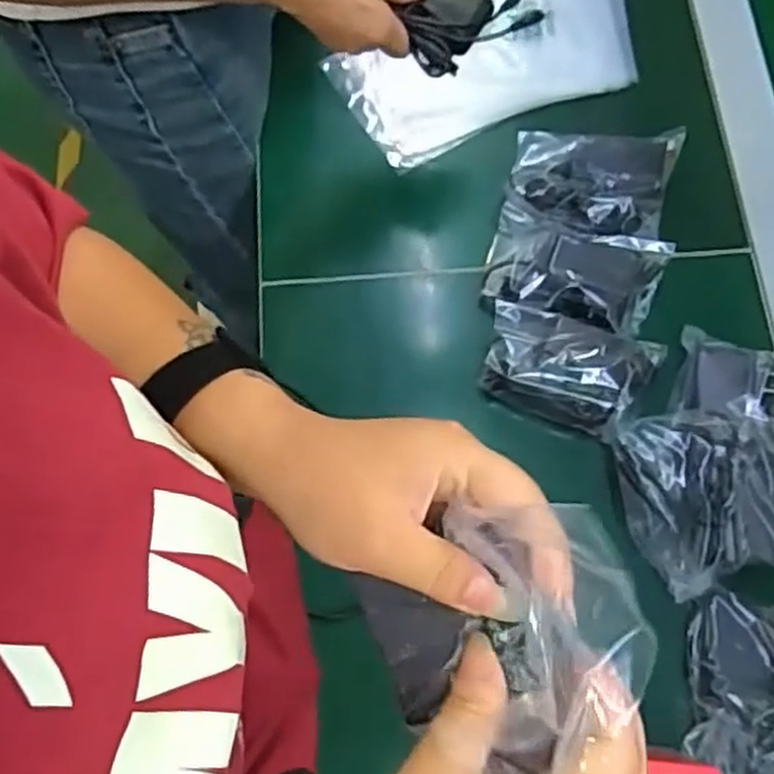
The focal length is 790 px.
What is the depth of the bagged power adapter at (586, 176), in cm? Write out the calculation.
Edges: (508, 182), (668, 182)
Real size ≈ 13.2 cm
Apparent size = 668 − 508 = 160 px
Depth = focal length × real size ÷ apparent size = 790 × 13.2 ÷ 160 = 65.2 cm
